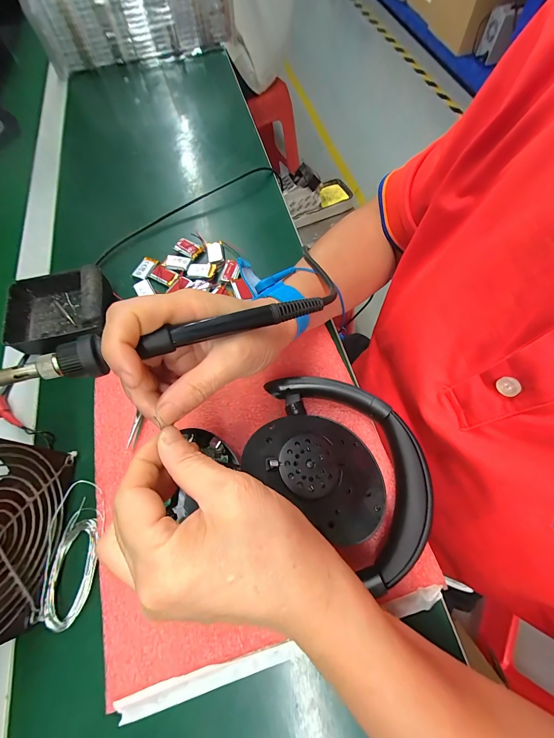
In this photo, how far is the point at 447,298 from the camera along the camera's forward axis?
0.214 m

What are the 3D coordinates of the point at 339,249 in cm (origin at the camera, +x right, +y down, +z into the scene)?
(5.8, -11.0, 27.4)

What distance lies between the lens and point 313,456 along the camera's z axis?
0.201m

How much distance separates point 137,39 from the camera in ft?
1.806

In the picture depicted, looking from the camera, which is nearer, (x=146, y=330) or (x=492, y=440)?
(x=146, y=330)

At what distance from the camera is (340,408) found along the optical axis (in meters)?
0.258

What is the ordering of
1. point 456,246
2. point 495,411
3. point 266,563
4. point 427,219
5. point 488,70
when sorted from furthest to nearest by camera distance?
point 488,70
point 427,219
point 456,246
point 495,411
point 266,563

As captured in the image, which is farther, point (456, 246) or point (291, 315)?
point (456, 246)

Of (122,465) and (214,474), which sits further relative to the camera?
(122,465)

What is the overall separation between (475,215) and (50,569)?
1.298 feet

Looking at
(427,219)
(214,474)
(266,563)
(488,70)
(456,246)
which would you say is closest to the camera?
(266,563)

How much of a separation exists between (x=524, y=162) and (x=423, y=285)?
8.9 cm

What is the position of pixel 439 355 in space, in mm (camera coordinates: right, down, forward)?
(118, -10, 217)

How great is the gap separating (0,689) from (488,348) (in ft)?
1.283

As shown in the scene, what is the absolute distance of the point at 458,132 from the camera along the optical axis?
21.3 cm

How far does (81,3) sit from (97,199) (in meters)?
0.608

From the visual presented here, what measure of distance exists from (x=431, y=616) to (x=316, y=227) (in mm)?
598

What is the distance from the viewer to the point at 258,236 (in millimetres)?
404

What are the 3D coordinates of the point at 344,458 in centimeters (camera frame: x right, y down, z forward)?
(4.7, 6.2, 20.7)

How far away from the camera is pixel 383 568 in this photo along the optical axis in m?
0.192

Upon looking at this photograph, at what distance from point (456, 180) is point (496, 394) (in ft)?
0.497

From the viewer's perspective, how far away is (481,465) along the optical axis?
0.614ft

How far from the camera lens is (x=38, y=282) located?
0.313m
